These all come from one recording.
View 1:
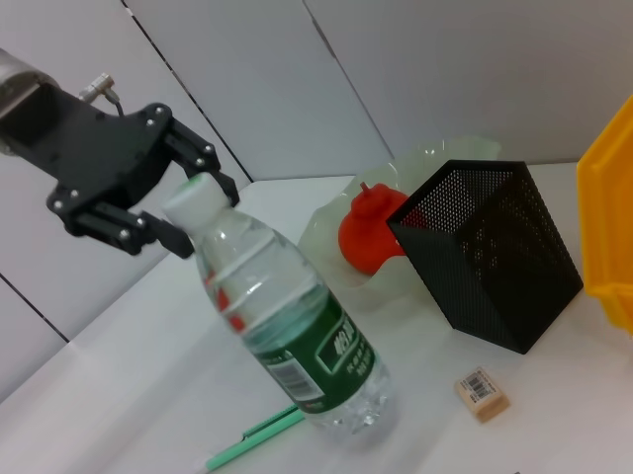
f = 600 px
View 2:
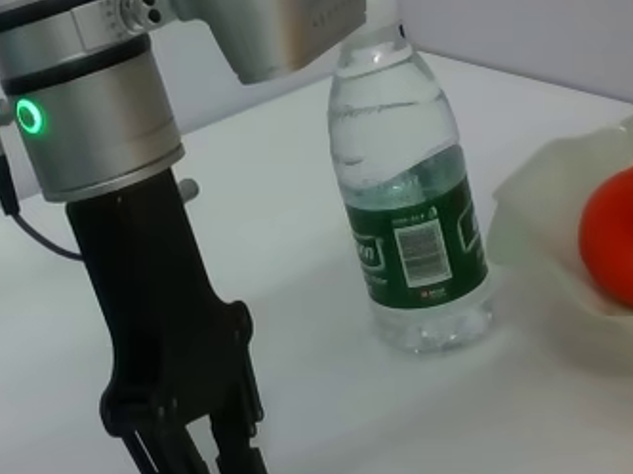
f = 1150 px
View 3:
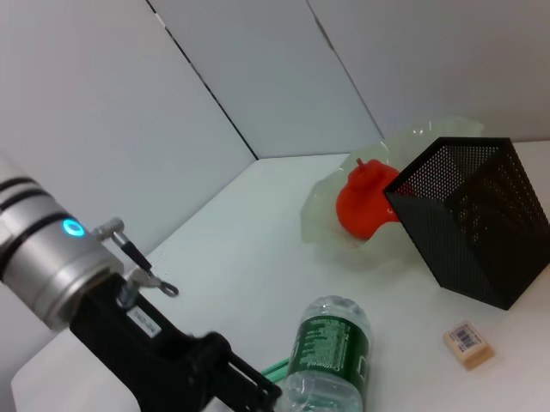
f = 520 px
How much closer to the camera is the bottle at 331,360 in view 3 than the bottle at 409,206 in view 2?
149 millimeters
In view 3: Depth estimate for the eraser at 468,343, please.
376 millimeters
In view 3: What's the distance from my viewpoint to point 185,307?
714 millimeters
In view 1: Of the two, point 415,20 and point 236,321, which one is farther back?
Point 415,20
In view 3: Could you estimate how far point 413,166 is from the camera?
425 millimeters
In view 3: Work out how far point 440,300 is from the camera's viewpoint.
444 millimeters
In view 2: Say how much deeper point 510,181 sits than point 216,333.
159 millimeters
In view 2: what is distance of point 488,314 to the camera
572 millimeters
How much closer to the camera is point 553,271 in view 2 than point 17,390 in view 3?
299 millimeters
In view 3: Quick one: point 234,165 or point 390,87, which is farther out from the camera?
Point 234,165
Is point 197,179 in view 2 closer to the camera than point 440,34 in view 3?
No
